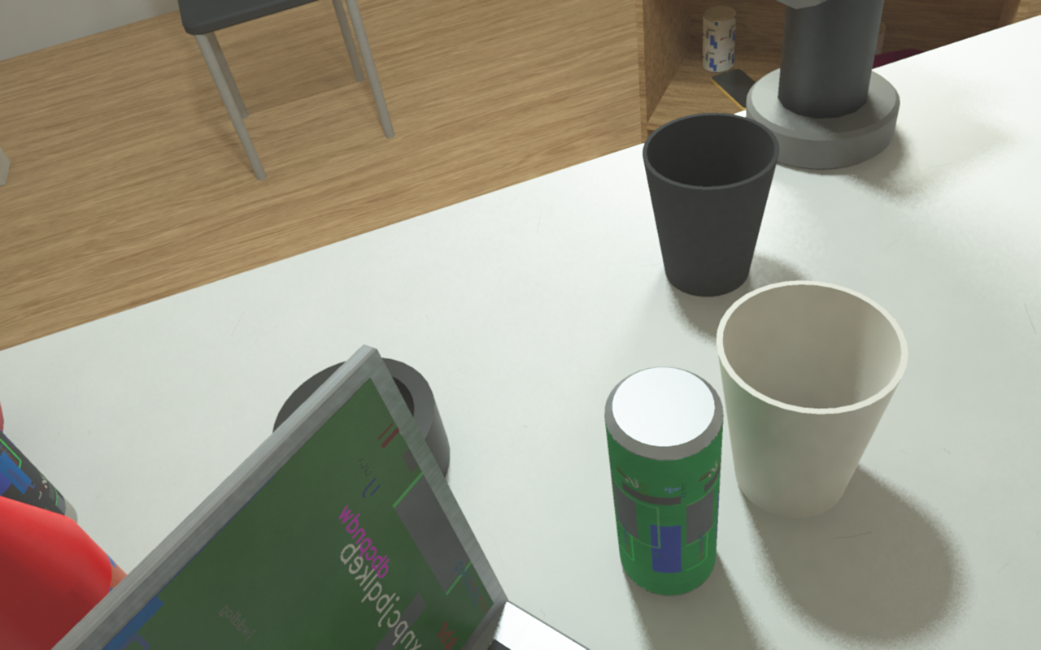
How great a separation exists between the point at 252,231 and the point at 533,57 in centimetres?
104.9

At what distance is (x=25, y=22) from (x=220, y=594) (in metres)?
3.546

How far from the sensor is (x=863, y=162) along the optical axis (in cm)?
68.9

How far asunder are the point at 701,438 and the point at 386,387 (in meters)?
0.136

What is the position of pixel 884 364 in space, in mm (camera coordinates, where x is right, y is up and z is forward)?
(186, -20, 426)

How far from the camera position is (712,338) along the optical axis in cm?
57.7

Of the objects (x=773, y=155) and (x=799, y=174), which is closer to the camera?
(x=773, y=155)

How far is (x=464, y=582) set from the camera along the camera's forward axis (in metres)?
0.415

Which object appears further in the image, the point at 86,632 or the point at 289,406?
the point at 289,406

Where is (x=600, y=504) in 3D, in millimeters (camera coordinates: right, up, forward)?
(48, -107, 497)

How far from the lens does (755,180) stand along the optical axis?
524 mm

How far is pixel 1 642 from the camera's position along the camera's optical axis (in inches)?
13.10

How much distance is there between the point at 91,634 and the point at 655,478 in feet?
0.736

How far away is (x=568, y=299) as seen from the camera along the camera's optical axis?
624 mm

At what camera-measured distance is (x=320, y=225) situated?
7.034 ft

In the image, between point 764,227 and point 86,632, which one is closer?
point 86,632

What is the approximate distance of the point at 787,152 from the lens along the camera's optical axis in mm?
687
